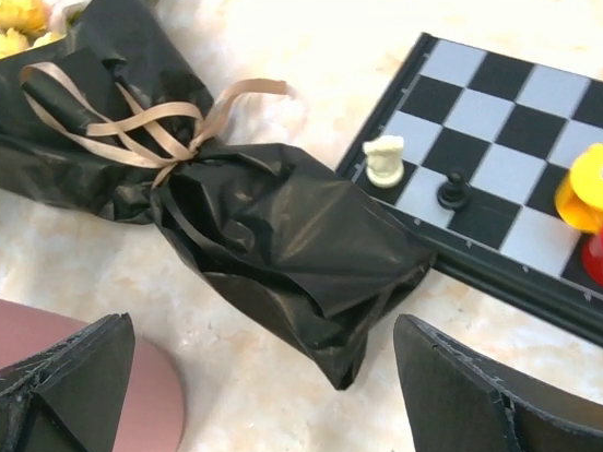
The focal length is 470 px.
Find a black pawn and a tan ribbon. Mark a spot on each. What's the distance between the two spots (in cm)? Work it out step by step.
Black pawn: pixel (453, 192), depth ≈ 30.4 cm
Tan ribbon: pixel (166, 142), depth ≈ 34.9 cm
Gap in the image plane ≈ 20.0 cm
Depth gap = 34.9 − 30.4 = 4.5 cm
Distance = √(gap in the image plane² + depth gap²) = √(20.0² + 4.5²) = 20.5 cm
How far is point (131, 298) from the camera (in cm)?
39.2
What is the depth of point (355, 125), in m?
0.395
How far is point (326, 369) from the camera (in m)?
0.286
